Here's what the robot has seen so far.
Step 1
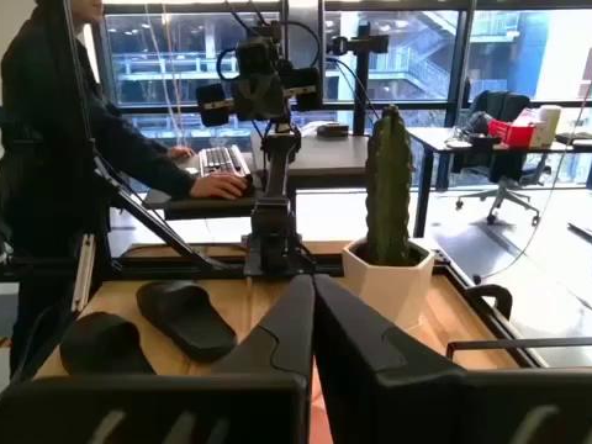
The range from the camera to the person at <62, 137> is 0.8 m.
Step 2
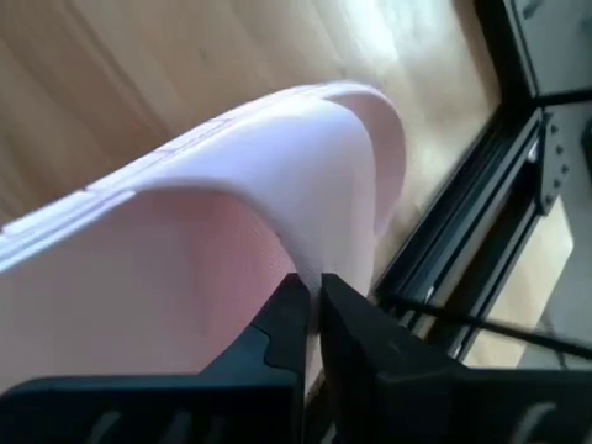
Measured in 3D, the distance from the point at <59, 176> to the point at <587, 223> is 3.5 m.
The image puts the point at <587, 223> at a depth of 2.9 m.
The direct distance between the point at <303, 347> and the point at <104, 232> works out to 0.1 m.
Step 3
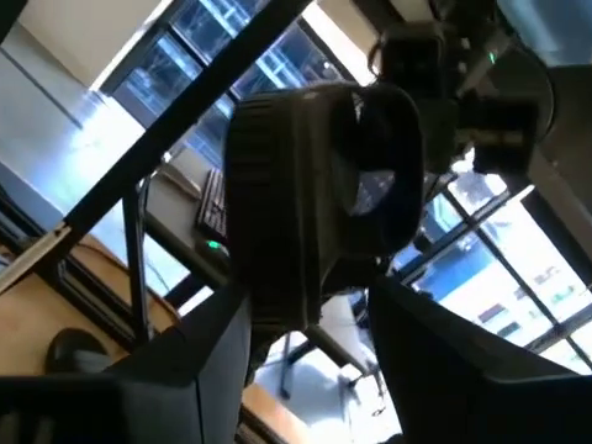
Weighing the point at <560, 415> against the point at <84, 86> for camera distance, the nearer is the point at <560, 415>.
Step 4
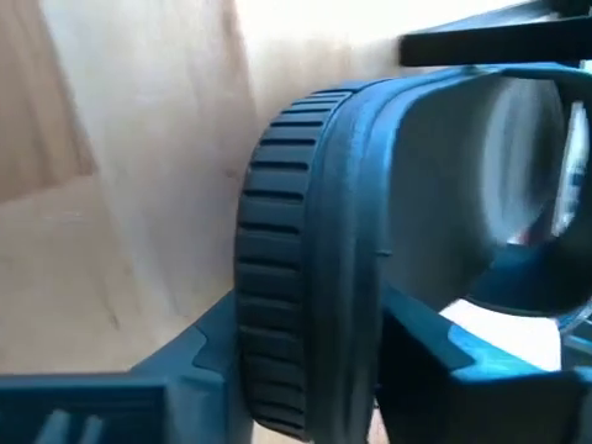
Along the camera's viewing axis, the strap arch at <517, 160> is 0.2 m out.
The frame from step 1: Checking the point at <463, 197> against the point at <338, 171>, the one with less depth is the point at <338, 171>.
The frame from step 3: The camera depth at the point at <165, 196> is 1.1 m.
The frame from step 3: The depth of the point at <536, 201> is 4.0 m.
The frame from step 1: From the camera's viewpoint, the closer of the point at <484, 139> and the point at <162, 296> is the point at <162, 296>.
